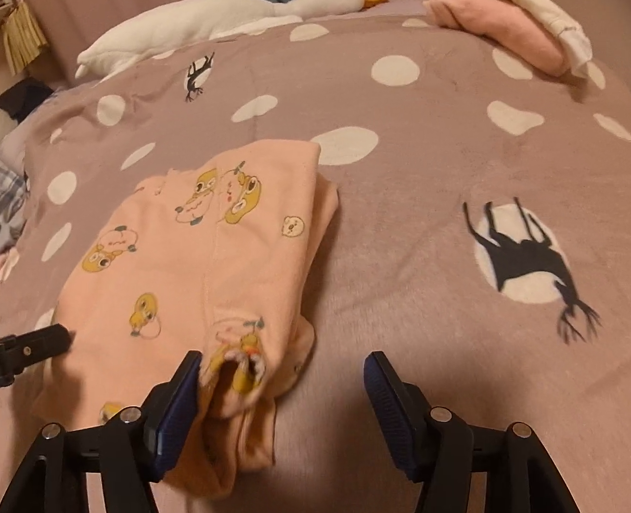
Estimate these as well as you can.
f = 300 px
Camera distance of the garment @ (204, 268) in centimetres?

14.4 cm.

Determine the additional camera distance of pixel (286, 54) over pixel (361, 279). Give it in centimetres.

23.3 cm.

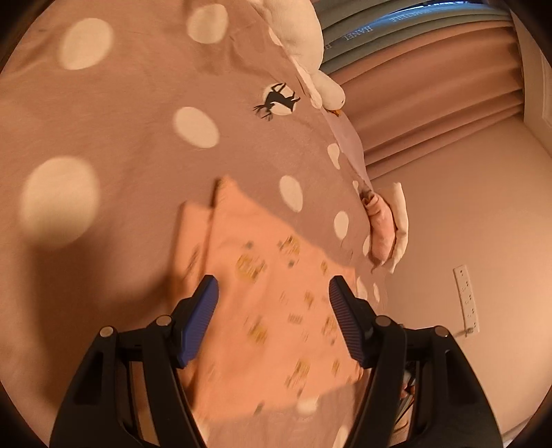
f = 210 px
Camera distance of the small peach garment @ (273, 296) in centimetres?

24.0 cm.

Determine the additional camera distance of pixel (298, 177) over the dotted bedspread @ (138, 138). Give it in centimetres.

22.9 cm.

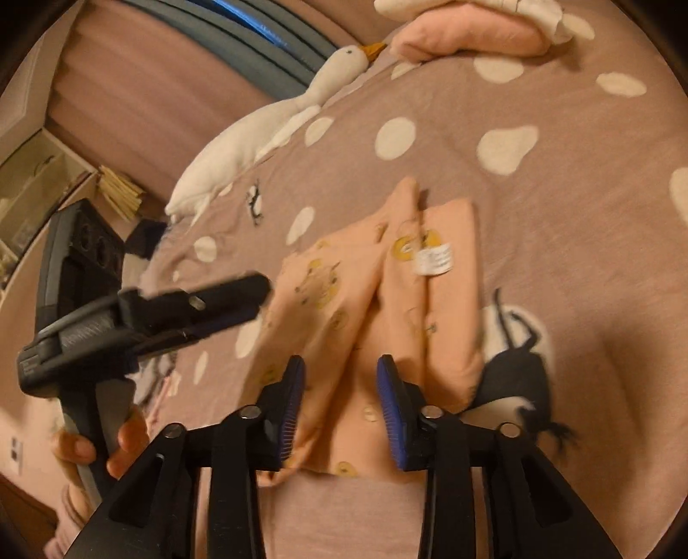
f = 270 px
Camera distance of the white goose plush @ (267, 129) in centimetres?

57.4 cm.

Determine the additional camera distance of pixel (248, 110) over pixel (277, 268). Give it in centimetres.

55.3 cm.

